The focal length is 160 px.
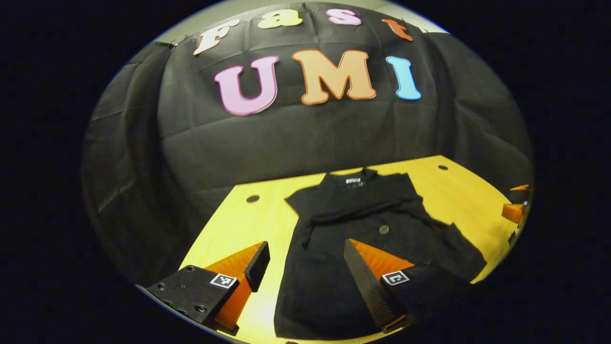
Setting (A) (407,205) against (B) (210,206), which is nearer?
(A) (407,205)

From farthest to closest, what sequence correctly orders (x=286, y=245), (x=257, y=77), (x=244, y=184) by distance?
(x=244, y=184) > (x=257, y=77) > (x=286, y=245)

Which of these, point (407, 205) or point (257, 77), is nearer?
point (407, 205)

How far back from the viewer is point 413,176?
50.6cm

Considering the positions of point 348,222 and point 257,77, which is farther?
point 257,77

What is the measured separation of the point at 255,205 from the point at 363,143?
52.6cm

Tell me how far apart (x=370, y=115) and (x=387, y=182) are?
378 mm

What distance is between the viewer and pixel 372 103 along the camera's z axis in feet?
1.80

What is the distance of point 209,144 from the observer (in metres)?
0.58

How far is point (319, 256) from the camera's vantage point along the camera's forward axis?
23.2cm

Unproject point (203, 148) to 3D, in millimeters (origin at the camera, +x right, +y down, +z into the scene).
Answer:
(-481, -135, 586)

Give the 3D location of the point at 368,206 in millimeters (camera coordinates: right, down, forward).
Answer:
(136, 79, 296)

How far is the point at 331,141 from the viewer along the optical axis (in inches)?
24.47

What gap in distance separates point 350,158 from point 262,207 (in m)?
0.45

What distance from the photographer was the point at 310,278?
191mm

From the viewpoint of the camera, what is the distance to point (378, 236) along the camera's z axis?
0.24 m

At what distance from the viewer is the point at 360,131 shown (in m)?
0.60

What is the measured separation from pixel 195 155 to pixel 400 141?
3.313 feet

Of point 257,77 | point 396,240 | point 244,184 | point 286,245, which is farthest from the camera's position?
point 244,184

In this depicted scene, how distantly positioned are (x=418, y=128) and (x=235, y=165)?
0.95 meters

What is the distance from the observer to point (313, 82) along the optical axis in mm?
506

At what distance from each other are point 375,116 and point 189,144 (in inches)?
34.88

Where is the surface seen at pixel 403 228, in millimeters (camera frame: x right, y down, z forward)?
(196, 124, 238)
